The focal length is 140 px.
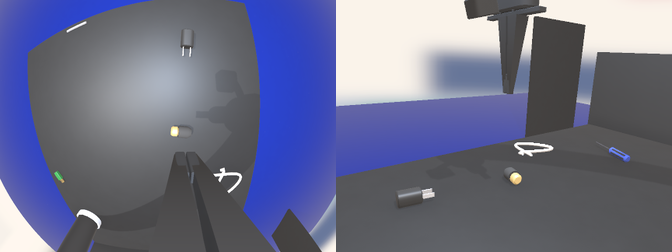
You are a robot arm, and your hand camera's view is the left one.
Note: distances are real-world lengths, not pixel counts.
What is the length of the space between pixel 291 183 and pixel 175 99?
6.451ft

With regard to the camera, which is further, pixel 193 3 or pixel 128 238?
pixel 128 238

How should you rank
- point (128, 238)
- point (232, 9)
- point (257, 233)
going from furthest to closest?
1. point (128, 238)
2. point (232, 9)
3. point (257, 233)

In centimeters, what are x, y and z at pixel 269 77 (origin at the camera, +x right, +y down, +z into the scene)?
(83.4, -39.7, 87.3)

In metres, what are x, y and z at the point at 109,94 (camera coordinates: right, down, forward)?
(-0.114, -0.063, 0.253)

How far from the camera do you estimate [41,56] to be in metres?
0.225

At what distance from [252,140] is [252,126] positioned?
0.114 ft

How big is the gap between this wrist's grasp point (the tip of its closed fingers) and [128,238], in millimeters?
498

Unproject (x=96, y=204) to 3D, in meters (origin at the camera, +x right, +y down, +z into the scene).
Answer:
(-0.216, 0.236, 0.333)

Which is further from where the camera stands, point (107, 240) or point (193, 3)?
point (107, 240)

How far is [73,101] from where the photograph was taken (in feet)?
0.843

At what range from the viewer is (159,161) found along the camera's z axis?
0.945 feet

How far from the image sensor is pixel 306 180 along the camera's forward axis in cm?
116.4

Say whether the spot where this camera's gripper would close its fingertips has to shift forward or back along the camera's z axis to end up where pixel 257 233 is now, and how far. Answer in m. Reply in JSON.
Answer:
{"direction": "back", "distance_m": 0.079}

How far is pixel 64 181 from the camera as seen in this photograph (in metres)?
0.318

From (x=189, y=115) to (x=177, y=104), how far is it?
31 millimetres

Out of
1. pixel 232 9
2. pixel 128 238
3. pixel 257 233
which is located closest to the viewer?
pixel 257 233

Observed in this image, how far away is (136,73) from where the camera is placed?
243mm

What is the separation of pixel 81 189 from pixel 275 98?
137.4 centimetres

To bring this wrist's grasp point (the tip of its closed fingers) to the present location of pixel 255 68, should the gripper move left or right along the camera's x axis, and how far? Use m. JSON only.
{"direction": "right", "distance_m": 0.168}

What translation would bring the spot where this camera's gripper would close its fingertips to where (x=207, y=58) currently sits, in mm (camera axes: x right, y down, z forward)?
(60, -152, 122)

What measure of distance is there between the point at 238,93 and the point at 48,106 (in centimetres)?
44.6

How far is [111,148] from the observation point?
11.12 inches

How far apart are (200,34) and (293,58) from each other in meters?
1.328

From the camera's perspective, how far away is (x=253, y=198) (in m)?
1.187

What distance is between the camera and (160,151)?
28.2 centimetres
